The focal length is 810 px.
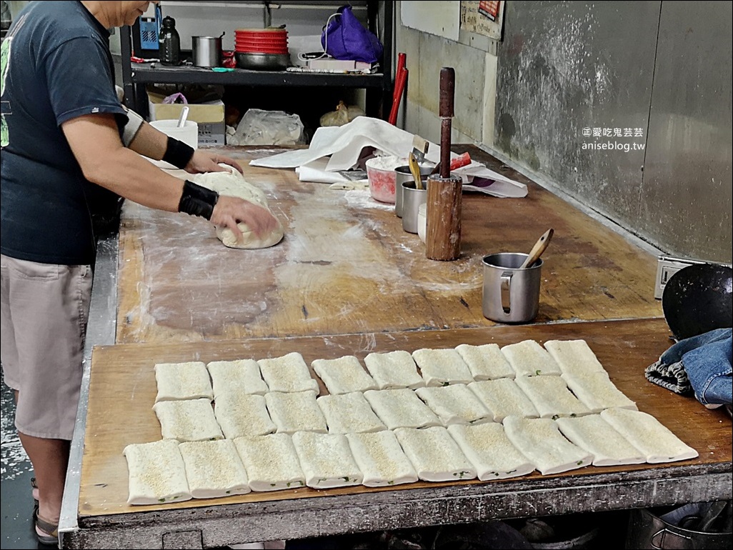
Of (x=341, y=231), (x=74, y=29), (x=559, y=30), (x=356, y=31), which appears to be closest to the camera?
(x=74, y=29)

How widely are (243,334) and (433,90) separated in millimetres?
3385

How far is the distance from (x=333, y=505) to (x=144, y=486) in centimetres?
25

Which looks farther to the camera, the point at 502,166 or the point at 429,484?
the point at 502,166

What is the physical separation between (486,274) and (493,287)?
3 centimetres

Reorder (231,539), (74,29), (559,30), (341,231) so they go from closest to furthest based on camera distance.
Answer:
(231,539), (74,29), (341,231), (559,30)

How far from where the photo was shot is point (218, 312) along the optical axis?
5.65 feet

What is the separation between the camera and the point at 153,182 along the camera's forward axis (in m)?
1.94

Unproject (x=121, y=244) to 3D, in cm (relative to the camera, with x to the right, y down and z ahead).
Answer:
(-66, -8, 216)

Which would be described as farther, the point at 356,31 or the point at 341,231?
the point at 356,31

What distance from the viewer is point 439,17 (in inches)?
174

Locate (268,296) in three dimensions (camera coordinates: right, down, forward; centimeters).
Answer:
(-22, 5, 182)

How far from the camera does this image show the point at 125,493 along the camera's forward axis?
3.50 ft

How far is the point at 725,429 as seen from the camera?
126 centimetres

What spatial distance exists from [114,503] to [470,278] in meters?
1.11

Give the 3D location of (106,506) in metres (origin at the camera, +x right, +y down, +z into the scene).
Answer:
(-0.33, 0.30, 1.04)

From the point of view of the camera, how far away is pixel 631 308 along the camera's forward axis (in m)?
1.77

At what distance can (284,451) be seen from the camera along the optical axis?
117 cm

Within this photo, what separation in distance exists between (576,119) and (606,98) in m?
0.24

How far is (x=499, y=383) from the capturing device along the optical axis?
1408 millimetres

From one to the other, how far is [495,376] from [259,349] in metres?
0.44

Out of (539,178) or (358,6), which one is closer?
(539,178)

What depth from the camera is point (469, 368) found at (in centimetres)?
145
